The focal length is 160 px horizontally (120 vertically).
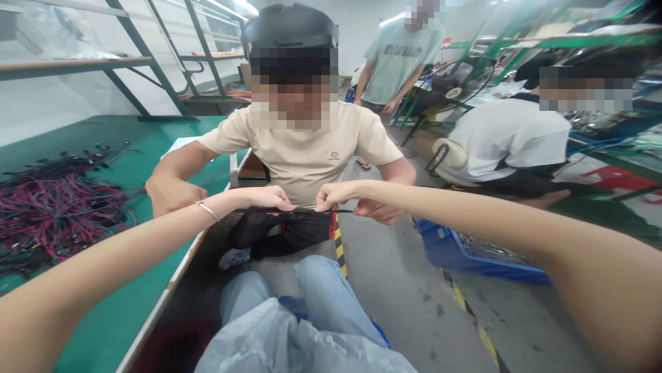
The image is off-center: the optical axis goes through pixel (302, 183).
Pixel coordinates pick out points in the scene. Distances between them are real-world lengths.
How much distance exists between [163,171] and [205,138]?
0.786 feet

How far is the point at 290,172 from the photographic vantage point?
0.594 meters

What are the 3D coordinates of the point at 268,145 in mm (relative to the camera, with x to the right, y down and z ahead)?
(-114, -171, 547)

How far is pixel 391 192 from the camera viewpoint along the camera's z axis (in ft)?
0.782

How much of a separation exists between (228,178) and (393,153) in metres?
0.641

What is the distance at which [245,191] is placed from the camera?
0.248 meters

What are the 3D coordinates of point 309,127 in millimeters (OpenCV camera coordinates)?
(23, -241, 520)

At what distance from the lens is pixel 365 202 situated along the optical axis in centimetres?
31.9

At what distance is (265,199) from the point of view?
0.266 meters

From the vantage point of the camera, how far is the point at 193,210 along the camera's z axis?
0.205 m

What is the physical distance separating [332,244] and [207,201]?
1.215 metres

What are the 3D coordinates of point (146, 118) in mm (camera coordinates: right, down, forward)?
(-1087, -607, 1122)

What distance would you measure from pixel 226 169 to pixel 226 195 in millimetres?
558

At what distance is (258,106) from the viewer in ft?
1.531

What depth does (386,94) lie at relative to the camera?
4.691 ft

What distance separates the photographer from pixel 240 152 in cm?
78.0

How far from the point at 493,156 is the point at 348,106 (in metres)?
1.111
